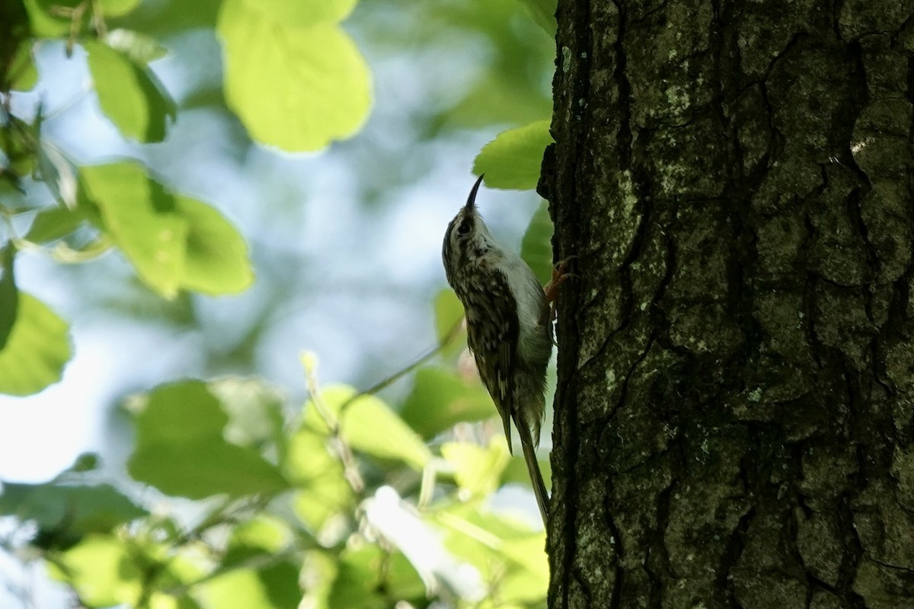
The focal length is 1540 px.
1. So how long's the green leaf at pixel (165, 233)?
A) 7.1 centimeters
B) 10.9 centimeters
A)
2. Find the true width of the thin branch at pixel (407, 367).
0.3 centimeters.
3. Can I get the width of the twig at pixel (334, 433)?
0.4 centimeters.
